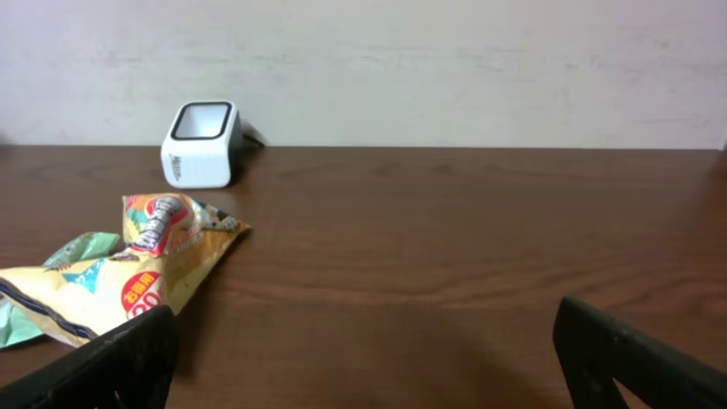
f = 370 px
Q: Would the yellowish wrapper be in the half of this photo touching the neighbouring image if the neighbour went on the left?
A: yes
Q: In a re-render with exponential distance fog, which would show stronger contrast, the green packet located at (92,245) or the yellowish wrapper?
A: the yellowish wrapper
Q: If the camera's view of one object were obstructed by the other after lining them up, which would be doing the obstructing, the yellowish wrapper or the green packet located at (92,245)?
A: the yellowish wrapper
